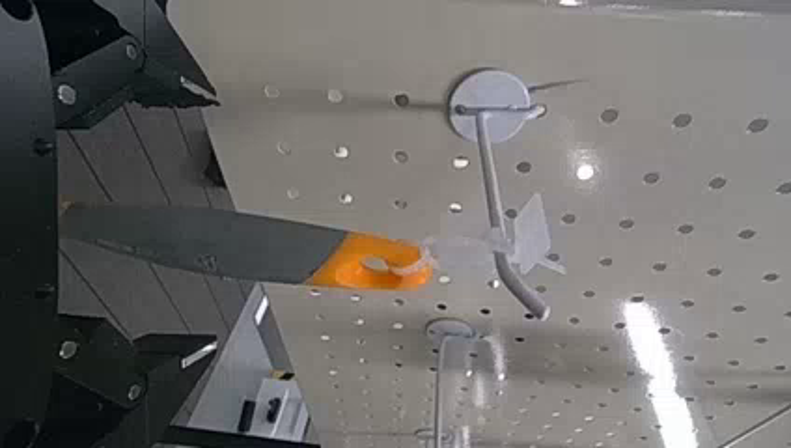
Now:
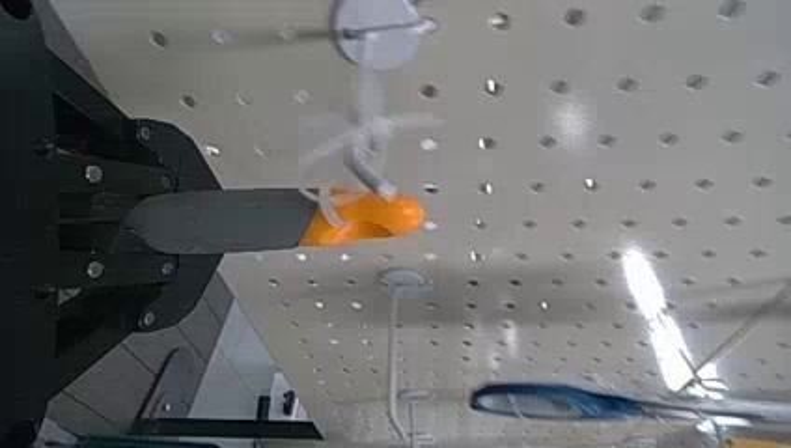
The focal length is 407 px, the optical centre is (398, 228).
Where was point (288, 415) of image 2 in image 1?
[271, 423]
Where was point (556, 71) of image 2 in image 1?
[653, 165]
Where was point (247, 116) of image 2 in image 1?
[339, 168]
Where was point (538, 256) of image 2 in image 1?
[590, 323]
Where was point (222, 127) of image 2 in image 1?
[312, 175]
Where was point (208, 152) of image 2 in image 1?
[290, 194]
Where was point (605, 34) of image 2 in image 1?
[708, 138]
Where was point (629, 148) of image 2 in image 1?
[706, 238]
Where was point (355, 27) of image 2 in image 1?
[470, 105]
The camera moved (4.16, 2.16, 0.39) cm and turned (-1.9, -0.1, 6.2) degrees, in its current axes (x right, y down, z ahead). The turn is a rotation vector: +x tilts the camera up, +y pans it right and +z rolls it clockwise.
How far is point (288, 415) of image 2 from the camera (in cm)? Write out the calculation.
In image 1: (271, 423)
Lens distortion: small
Corrected for the turn = (271, 423) rotated by (1.9, 0.1, -6.2) degrees = (294, 419)
Shift in x = 294 − 288 = 6 px, too small to triangulate
Estimated depth ≈ 273.2 cm
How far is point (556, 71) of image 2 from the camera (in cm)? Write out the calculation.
In image 1: (653, 165)
Lens distortion: small
Corrected for the turn = (653, 165) rotated by (1.9, 0.1, -6.2) degrees = (647, 124)
Shift in x = 647 − 556 = 91 px
Pixels from centre = 647 − 398 = 249 px
Depth = (focal length × move right − pixels from centre × move ahead) ÷ shift = (407 × 4.16 − 249 × 0.39) ÷ 91 = (1693.12 − 97.11) ÷ 91 = 1596.01 ÷ 91 = 17.5 cm
